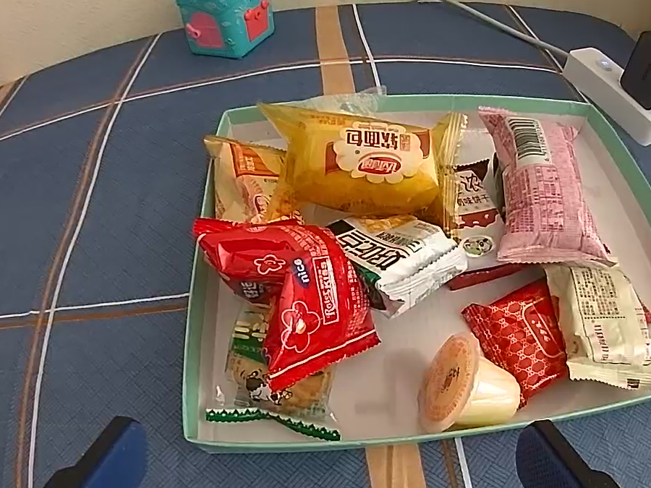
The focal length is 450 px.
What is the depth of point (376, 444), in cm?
18.5
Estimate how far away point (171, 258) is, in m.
0.267
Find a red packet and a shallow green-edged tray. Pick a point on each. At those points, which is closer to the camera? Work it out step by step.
Red packet: at (294, 265), depth ≈ 17.6 cm
Shallow green-edged tray: at (375, 386), depth ≈ 21.7 cm
Comparison: 17.6 < 21.7
Closer: red packet
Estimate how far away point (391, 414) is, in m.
0.209
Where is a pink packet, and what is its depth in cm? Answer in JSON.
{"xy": [551, 226], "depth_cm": 19.7}
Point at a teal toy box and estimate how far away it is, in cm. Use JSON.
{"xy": [226, 14], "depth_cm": 34.6}
